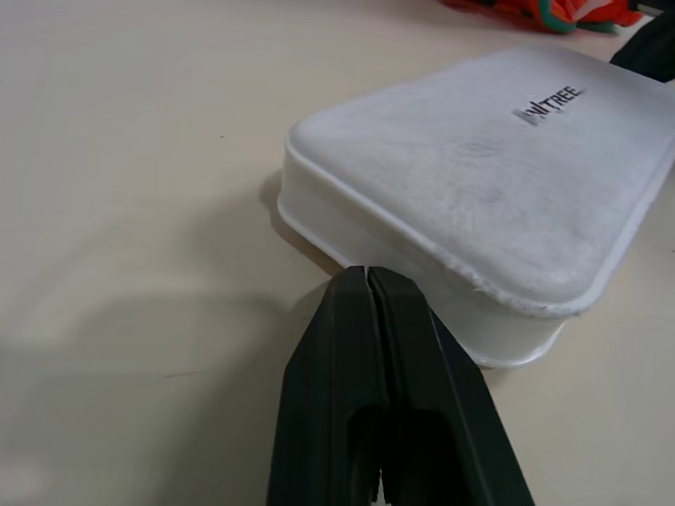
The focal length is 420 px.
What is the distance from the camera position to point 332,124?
0.11 meters

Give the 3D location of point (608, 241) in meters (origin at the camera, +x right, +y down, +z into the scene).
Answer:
(0.060, -0.003, 0.092)

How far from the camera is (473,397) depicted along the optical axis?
0.200 ft

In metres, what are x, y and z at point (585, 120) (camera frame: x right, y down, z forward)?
(0.087, -0.047, 0.143)

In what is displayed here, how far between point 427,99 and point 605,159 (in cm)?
5.6

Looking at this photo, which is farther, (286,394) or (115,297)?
(115,297)

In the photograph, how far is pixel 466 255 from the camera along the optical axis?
0.08 metres

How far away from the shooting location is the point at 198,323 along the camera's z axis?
9.8 centimetres

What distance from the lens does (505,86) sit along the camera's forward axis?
0.495 feet

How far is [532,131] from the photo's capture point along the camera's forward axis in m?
0.13

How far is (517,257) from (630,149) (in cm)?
8.4

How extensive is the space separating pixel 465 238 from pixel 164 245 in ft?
0.26

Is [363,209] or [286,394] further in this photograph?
[363,209]

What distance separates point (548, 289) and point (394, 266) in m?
0.03

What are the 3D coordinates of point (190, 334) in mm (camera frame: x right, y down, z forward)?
(-34, 19, 96)

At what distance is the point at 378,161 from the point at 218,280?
0.05 m

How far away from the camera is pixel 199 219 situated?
12.1cm

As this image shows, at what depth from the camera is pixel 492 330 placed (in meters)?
0.09

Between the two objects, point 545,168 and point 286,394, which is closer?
point 286,394

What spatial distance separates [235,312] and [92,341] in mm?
32

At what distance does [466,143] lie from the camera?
114mm
